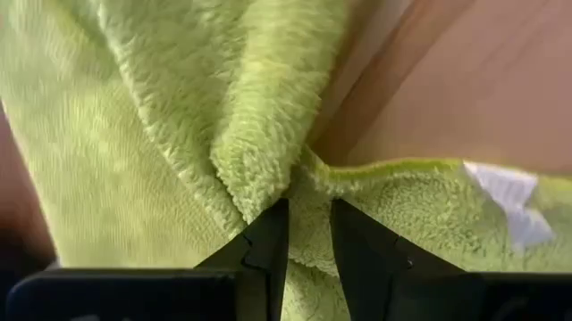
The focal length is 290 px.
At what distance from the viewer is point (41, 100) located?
0.120 meters

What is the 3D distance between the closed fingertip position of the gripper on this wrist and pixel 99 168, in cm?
9.4

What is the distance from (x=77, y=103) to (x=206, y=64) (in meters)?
0.062

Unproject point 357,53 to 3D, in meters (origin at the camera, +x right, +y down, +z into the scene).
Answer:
(0.022, -0.035, 0.092)

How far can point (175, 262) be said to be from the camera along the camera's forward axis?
5.10 inches

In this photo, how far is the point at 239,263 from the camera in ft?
0.200

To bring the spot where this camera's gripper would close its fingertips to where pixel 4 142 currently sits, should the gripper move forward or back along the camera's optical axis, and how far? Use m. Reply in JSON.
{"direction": "forward", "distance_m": 0.036}

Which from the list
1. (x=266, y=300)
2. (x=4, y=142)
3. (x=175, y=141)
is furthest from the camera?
(x=4, y=142)

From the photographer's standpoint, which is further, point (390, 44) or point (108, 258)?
point (108, 258)

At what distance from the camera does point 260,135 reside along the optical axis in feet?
0.319

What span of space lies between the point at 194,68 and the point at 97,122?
51 millimetres

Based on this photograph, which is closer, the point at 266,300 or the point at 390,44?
the point at 266,300

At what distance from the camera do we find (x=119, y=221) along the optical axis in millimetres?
129

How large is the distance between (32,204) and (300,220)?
160 millimetres

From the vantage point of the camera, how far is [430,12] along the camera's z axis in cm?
8.2

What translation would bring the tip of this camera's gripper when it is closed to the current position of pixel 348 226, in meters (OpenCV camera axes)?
(0.007, -0.001, -0.027)

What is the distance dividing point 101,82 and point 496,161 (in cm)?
14.9

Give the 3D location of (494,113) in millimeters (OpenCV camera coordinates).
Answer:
(64, -15, 89)

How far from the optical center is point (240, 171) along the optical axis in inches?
4.02

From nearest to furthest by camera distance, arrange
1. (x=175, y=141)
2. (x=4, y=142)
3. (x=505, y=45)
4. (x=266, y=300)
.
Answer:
(x=266, y=300)
(x=505, y=45)
(x=175, y=141)
(x=4, y=142)

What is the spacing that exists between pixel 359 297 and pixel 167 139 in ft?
0.274

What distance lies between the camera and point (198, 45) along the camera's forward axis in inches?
3.91

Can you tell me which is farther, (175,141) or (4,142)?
(4,142)

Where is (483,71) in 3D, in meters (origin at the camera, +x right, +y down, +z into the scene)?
(0.057, -0.027, 0.084)

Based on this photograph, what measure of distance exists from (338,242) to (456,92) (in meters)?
0.059

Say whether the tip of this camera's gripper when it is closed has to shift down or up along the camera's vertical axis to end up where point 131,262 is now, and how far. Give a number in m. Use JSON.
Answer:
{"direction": "down", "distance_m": 0.028}

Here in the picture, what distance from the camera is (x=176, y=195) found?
0.396 feet
